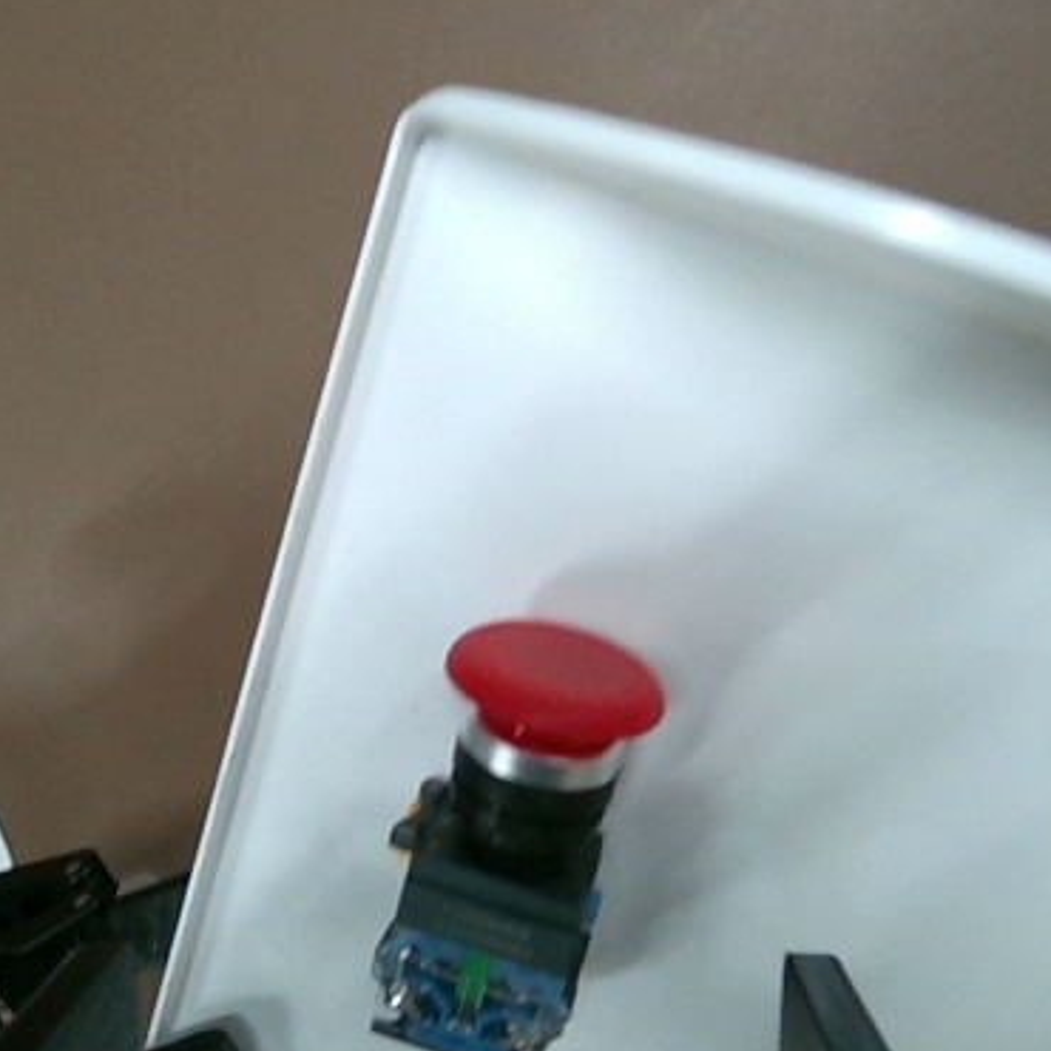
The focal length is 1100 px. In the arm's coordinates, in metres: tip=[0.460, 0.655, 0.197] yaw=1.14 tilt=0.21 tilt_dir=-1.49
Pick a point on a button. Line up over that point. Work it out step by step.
Button: pixel (518, 847)
Going straight down, the gripper lands at: (522, 854)
Gap right in the picture ≈ -0.002 m
Gap up in the picture ≈ 0.001 m
Picture right, in the arm's axes = (cos(yaw), sin(yaw)) = (cos(1.14), sin(1.14)) = (0.418, 0.909)
Picture up, in the arm's axes = (-sin(yaw), cos(yaw)) = (-0.909, 0.418)
Move = gap right × picture right + gap up × picture up = -0.002 × (0.418, 0.909) + 0.001 × (-0.909, 0.418) = (-0.002, -0.001) m
Goal = tip + move = (0.460, 0.655) + (-0.002, -0.001) = (0.458, 0.654) m
Distance to move = √((-0.002)² + (-0.001)²) = 0.002 m
Already lined up (within 0.02 m)? 0.002 < 0.02, so yes
